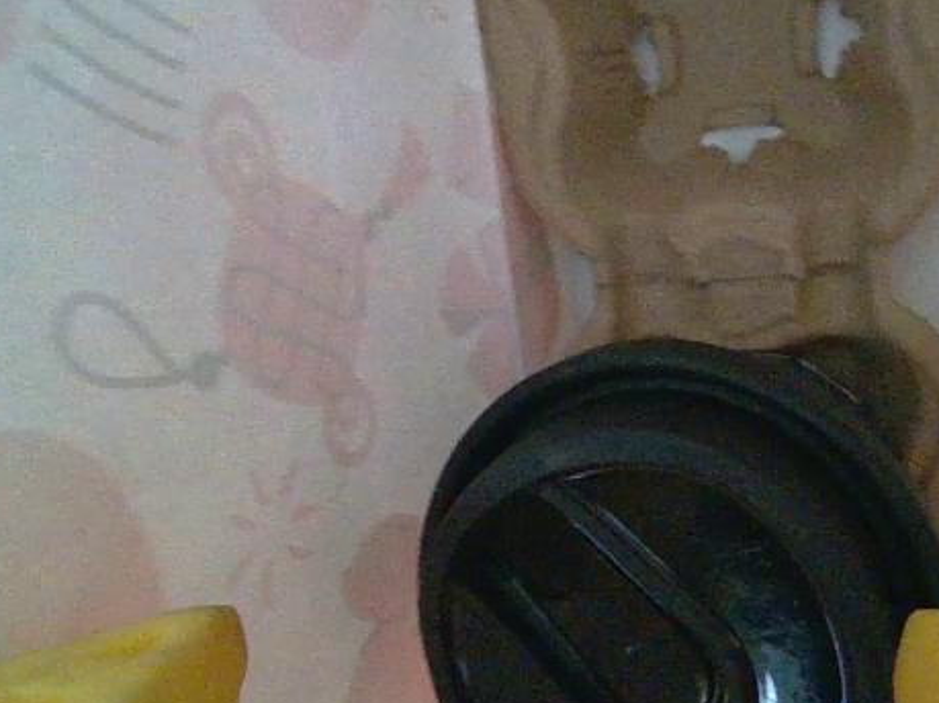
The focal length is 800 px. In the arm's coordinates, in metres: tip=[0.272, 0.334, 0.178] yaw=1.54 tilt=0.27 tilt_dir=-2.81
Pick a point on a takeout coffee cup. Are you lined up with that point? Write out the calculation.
Takeout coffee cup: pixel (678, 622)
Where the gripper would land: (598, 515)
Offset right in the picture ≈ 0.012 m
Offset up in the picture ≈ -0.015 m
Picture right, in the arm's axes = (cos(yaw), sin(yaw)) = (cos(1.54), sin(1.54)) = (0.031, 1.000)
Picture up, in the arm's axes = (-sin(yaw), cos(yaw)) = (-1.000, 0.031)
Move = offset right · picture right + offset up · picture up = 0.012 · (0.031, 1.000) + (-0.015) · (-1.000, 0.031) = (0.015, 0.012) m
New position = tip + move = (0.272, 0.334) + (0.015, 0.012) = (0.287, 0.346) m
Distance to move = √(0.015² + 0.012²) = 0.019 m
Lined up (within 0.02 m)? 0.019 < 0.02, so yes
